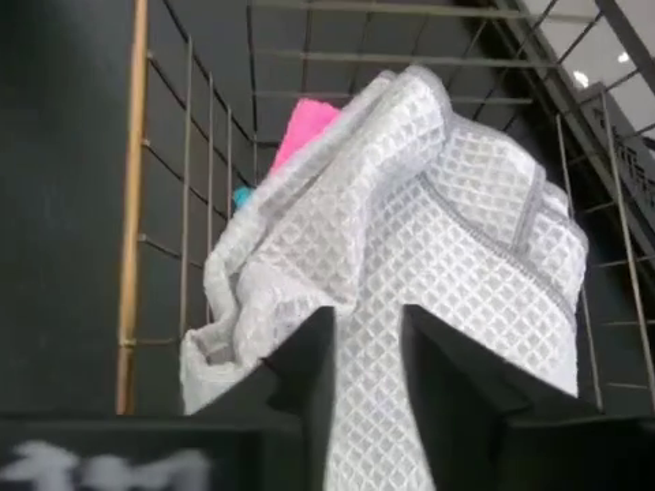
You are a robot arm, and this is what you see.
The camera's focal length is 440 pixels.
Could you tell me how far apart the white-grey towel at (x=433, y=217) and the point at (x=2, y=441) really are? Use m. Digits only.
0.181
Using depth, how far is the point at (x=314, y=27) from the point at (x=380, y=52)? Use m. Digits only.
0.045
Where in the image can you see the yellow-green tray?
can't see any yellow-green tray
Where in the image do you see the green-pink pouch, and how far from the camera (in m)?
not in the image
